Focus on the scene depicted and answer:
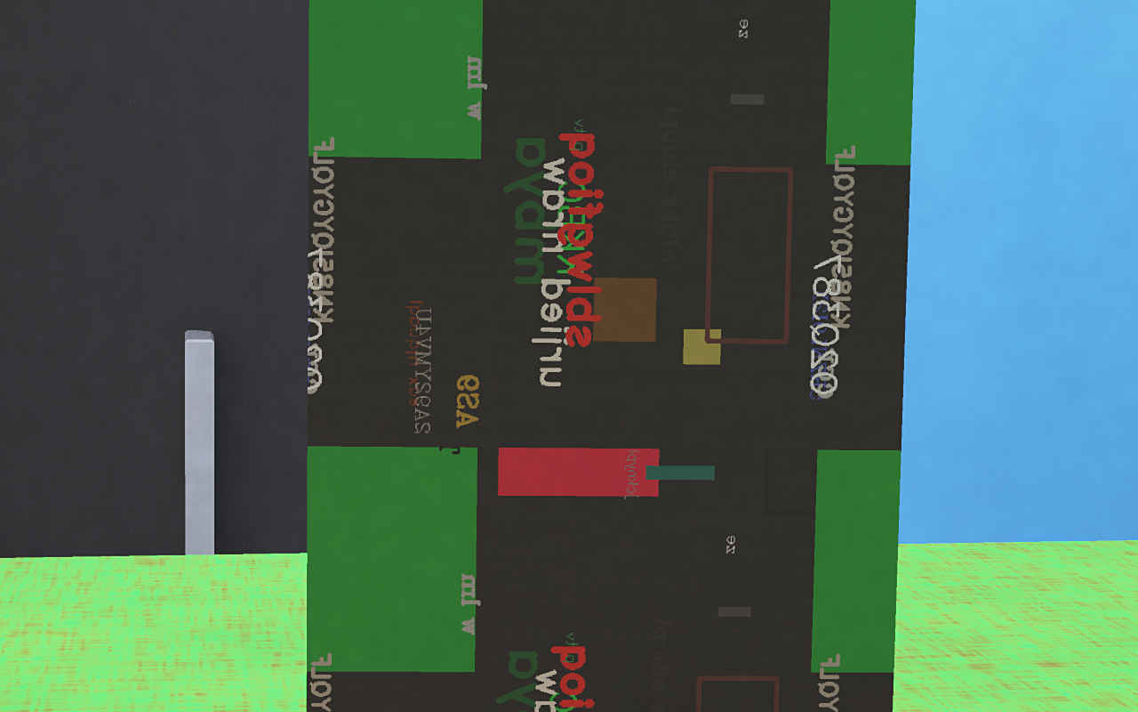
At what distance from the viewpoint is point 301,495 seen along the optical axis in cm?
355.3

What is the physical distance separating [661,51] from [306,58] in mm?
3172

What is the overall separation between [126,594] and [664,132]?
337 millimetres

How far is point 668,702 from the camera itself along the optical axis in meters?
0.367

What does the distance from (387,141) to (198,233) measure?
130.06 inches

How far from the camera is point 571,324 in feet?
1.177

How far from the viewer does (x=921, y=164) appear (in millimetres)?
2352

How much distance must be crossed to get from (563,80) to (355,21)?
0.032 metres

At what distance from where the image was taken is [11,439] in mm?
3846

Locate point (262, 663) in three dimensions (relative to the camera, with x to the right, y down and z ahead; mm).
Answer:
(-75, 75, 573)

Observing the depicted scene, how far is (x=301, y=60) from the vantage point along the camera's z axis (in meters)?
3.481

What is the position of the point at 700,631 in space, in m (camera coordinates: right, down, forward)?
(0.020, 0.043, 0.366)

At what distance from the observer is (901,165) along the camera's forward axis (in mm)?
359

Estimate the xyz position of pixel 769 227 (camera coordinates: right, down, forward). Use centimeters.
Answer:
(3.1, -2.0, 35.9)

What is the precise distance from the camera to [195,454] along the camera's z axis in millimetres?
3514

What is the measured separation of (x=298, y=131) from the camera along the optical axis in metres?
3.496

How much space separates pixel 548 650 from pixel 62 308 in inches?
137.67

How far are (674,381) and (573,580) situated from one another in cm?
3.5
